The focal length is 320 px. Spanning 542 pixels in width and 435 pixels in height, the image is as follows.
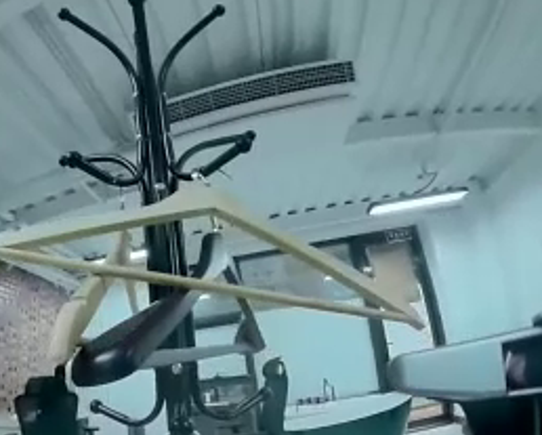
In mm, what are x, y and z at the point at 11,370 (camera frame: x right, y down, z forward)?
(-5056, 2979, 4417)

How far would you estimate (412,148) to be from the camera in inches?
289.28

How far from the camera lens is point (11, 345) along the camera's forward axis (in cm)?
469.5

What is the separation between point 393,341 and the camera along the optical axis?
881.3 centimetres

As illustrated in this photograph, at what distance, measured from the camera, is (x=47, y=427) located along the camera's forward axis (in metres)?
3.207

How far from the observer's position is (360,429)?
4789 mm

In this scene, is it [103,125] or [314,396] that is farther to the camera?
[314,396]

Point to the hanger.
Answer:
(204, 234)

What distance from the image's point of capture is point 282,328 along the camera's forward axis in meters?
8.730

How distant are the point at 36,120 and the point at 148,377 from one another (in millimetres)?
6974

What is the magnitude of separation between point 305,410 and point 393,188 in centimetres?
600.0

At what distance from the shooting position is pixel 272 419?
173.86 inches

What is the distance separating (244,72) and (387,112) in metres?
2.985

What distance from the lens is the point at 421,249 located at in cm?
998.4

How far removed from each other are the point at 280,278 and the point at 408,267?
376.5cm

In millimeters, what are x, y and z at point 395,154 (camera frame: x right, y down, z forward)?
(2714, -1386, 7484)

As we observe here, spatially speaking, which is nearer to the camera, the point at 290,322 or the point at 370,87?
the point at 370,87

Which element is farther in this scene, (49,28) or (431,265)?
(431,265)
